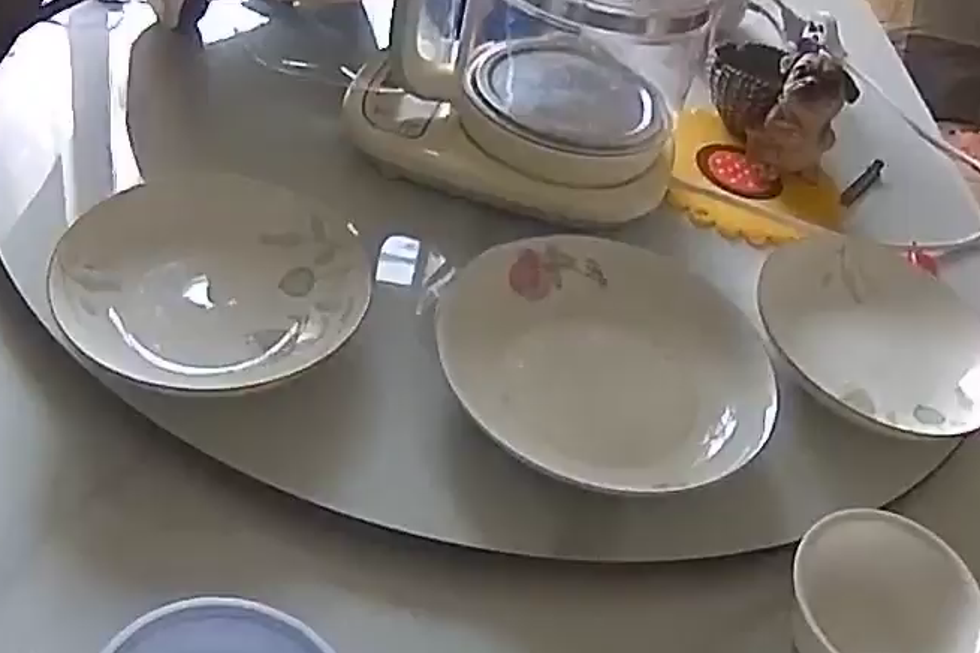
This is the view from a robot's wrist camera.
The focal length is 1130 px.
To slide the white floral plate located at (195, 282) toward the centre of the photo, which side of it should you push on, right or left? Left.
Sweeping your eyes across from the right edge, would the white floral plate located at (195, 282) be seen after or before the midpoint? After.
